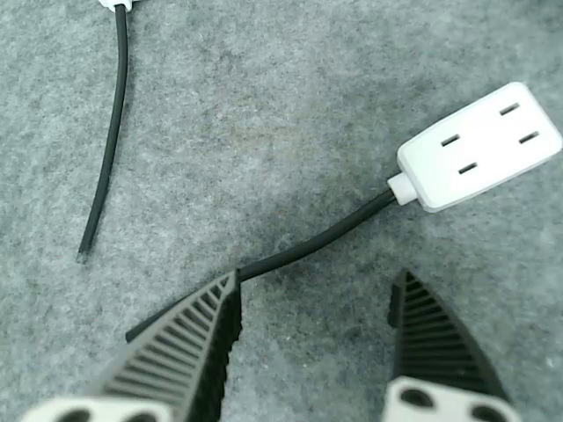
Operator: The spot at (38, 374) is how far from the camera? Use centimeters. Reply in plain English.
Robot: It's about 16.8 centimeters away.
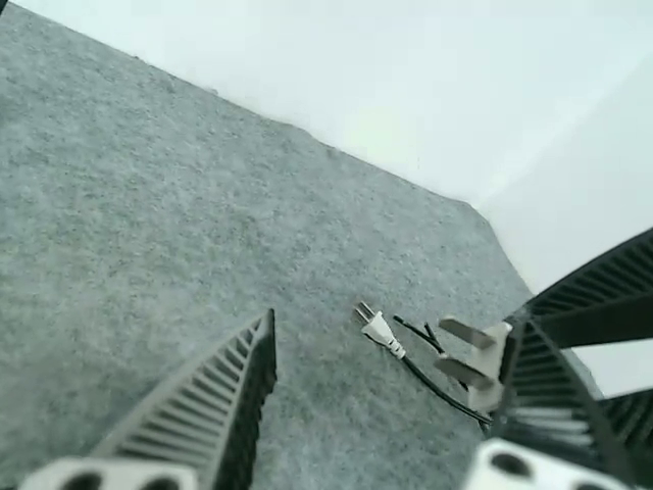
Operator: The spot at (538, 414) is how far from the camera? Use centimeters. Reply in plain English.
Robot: It's about 9.2 centimeters away.
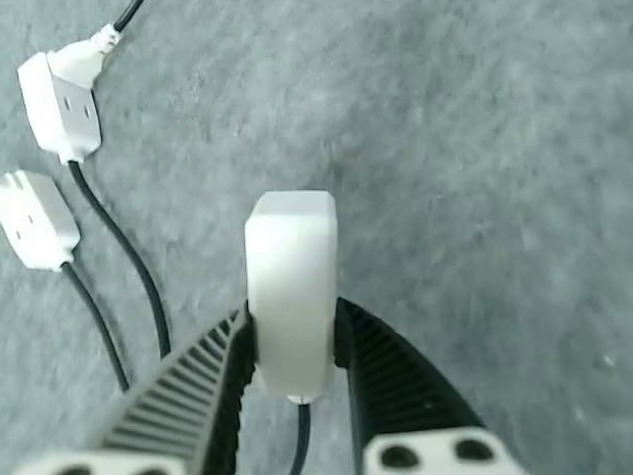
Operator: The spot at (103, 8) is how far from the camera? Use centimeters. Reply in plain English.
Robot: It's about 20.7 centimeters away.
